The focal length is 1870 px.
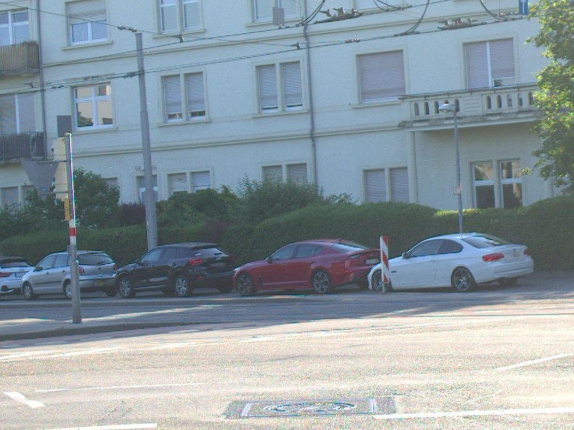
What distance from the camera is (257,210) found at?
60478mm

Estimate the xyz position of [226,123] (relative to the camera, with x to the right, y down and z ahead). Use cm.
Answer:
(-240, -359, 7411)

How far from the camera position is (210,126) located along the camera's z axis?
74569 millimetres

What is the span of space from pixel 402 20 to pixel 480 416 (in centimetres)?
5768

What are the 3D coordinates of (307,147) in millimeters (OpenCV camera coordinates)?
(800, -2586, 72340)

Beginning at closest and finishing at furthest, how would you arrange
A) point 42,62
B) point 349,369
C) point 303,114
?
point 349,369
point 303,114
point 42,62

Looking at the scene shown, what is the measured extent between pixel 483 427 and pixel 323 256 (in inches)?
1444

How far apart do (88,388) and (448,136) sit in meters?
53.6

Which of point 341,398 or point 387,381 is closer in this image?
point 341,398

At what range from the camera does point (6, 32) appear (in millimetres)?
79489

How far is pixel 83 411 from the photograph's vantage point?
14.5m

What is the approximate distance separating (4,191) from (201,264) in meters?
28.5

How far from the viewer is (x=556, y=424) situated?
1276 cm

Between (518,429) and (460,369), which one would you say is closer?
(518,429)

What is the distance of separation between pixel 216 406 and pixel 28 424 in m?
1.48

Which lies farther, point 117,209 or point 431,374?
point 117,209

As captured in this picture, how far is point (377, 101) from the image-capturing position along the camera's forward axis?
7097cm

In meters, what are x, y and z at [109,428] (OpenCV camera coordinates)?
(-1.25, 1.49, 13.13)

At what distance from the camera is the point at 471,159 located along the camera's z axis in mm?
68903

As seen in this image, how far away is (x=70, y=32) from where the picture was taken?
77903 millimetres

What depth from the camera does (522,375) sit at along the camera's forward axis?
16.2 meters

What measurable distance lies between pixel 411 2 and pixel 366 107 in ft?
14.0

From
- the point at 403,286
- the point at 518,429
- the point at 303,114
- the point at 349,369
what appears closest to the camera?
the point at 518,429
